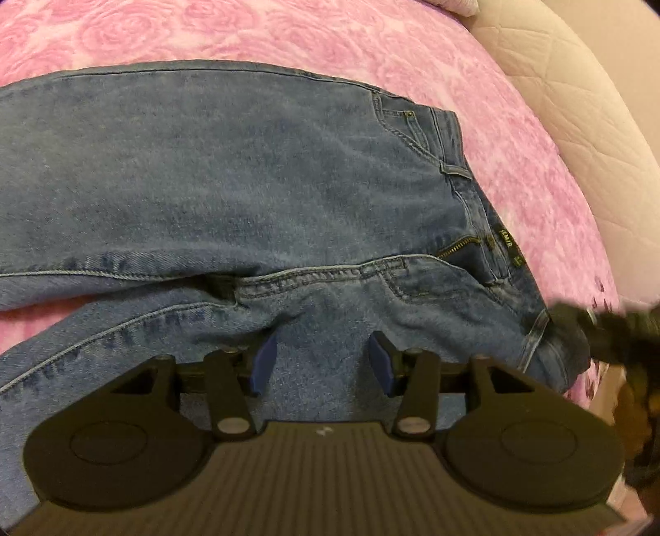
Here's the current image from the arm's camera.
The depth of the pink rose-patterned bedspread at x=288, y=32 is 29.1 cm.
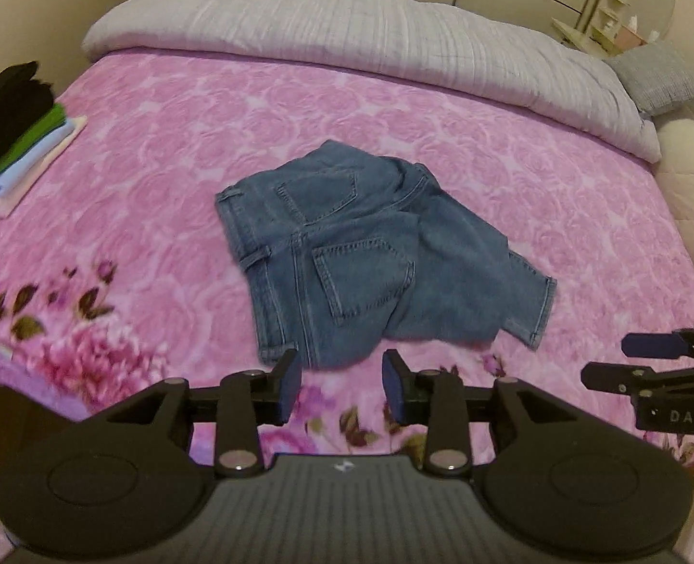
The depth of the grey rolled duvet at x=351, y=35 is 79.3 cm.
